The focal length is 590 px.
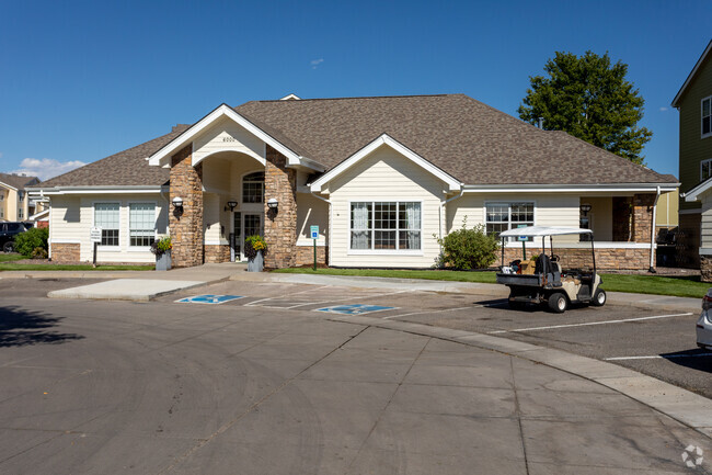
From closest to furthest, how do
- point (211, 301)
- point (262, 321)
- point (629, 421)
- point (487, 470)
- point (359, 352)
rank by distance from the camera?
point (487, 470) < point (629, 421) < point (359, 352) < point (262, 321) < point (211, 301)

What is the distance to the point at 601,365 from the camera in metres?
8.79

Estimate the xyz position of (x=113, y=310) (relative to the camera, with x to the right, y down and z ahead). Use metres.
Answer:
(-5.91, 1.79, 14.39)

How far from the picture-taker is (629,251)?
2372cm

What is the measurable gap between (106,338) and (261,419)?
18.7 ft

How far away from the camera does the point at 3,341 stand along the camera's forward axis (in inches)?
408

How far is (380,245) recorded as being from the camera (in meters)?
24.1

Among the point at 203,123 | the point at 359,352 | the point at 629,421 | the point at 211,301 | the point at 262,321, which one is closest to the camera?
the point at 629,421

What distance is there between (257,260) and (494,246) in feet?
30.6

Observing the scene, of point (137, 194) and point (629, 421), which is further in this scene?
point (137, 194)

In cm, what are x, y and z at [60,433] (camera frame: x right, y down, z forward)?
(-284, 189, 569)

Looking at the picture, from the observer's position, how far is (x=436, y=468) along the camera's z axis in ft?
16.1

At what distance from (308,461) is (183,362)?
4331 mm

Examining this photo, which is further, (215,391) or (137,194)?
(137,194)

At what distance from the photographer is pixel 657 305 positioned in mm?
14781

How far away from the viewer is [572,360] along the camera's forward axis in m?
9.16

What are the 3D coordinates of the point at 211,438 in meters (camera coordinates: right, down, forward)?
(-1.36, 1.90, 5.59)

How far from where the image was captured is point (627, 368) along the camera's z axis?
8.66 m

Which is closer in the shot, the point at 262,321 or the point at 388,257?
the point at 262,321

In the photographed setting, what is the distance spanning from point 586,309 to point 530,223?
9694 mm

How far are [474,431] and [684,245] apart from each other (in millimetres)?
27302

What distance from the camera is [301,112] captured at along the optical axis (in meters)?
31.6

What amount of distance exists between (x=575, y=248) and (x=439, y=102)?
38.0ft
